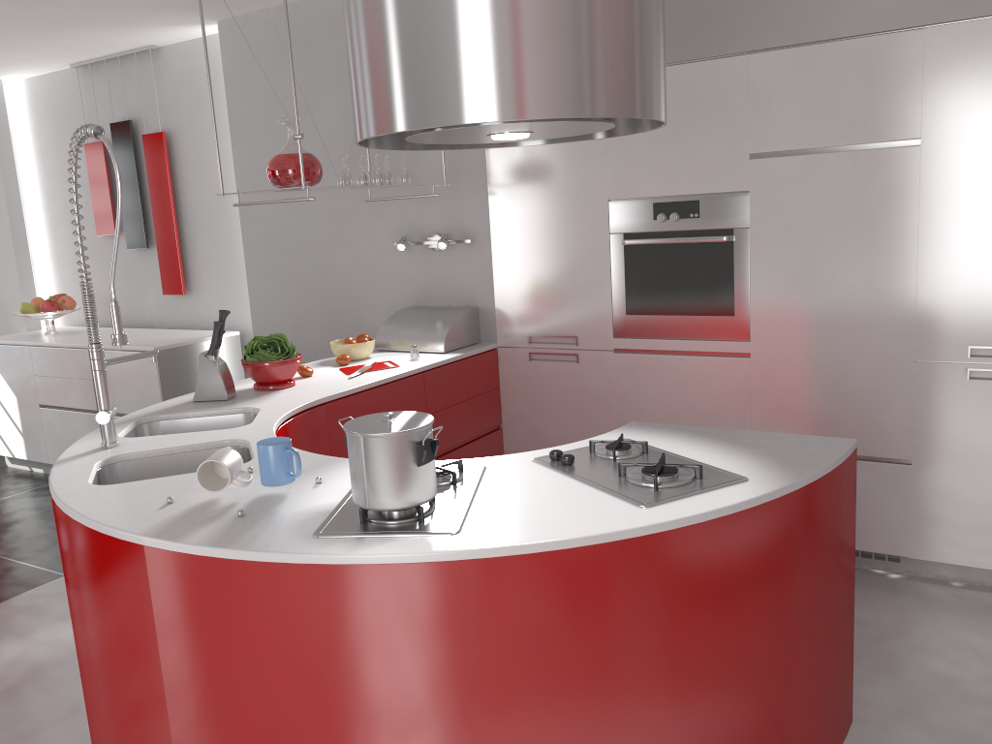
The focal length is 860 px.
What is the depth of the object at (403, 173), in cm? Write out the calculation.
Edges: (403, 156), (405, 185)
Real size ~ 13.4 cm
Size in the image = sqrt((405 - 403)**2 + (185 - 156)**2) = 29 px
Distance from the camera = focal length * real size / size in the image = 860 * 13.4 / 29 = 397.4 cm
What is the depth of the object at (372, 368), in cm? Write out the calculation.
Edges: (340, 371), (397, 363)
Real size ~ 24.0 cm
Size in the image = sqrt((397 - 340)**2 + (371 - 363)**2) = 58 px
Distance from the camera = focal length * real size / size in the image = 860 * 24.0 / 58 = 355.9 cm
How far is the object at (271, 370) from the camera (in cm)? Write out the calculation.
Edges: (242, 365), (301, 357)
Real size ~ 23.2 cm
Size in the image = sqrt((301 - 242)**2 + (365 - 357)**2) = 60 px
Distance from the camera = focal length * real size / size in the image = 860 * 23.2 / 60 = 332.5 cm
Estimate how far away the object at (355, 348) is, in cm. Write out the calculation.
Edges: (330, 346), (374, 347)
Real size ~ 20.2 cm
Size in the image = sqrt((374 - 330)**2 + (347 - 346)**2) = 44 px
Distance from the camera = focal length * real size / size in the image = 860 * 20.2 / 44 = 394.8 cm
